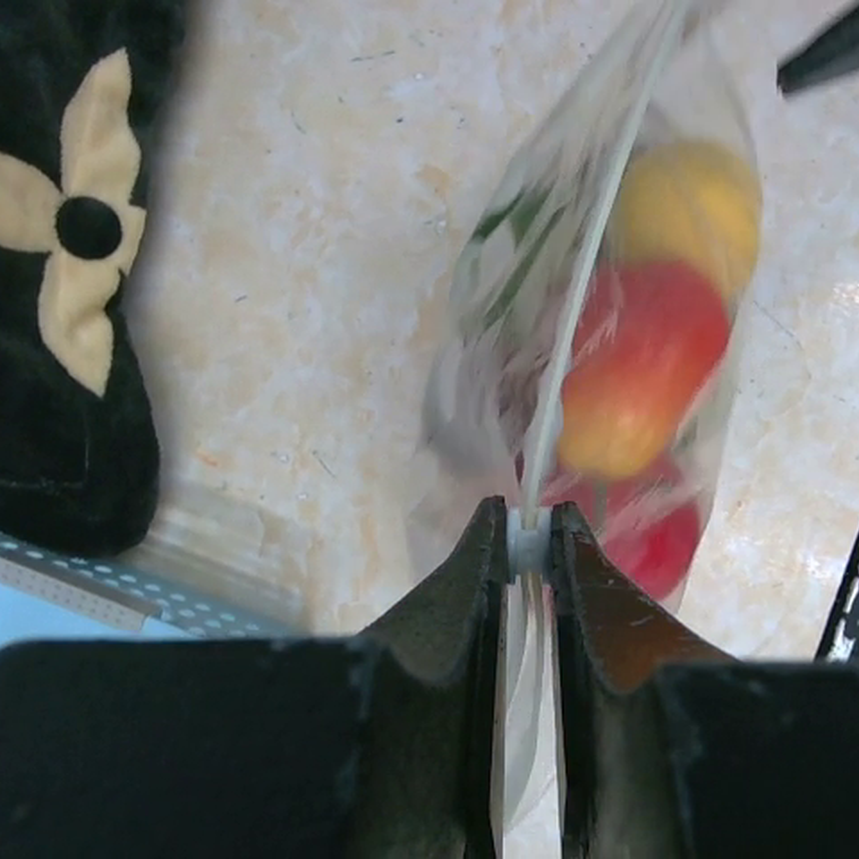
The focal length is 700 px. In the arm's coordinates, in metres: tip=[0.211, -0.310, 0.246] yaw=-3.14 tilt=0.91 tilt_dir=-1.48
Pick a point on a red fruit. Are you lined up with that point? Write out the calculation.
Red fruit: pixel (650, 340)
Going straight down, the gripper lands at: (534, 520)
Error right in the picture ≈ 0.027 m
Error up in the picture ≈ 0.050 m
Picture right, in the arm's axes = (cos(yaw), sin(yaw)) = (cos(-3.14), sin(-3.14)) = (-1.000, -0.002)
Picture up, in the arm's axes = (-sin(yaw), cos(yaw)) = (0.002, -1.000)
Move = error right × picture right + error up × picture up = 0.027 × (-1.000, -0.002) + 0.050 × (0.002, -1.000) = (-0.027, -0.050) m
New position = tip + move = (0.211, -0.310) + (-0.027, -0.050) = (0.184, -0.360) m
Distance to move = √((-0.027)² + (-0.050)²) = 0.057 m
Lined up (within 0.02 m)? 0.057 ≥ 0.02, so no
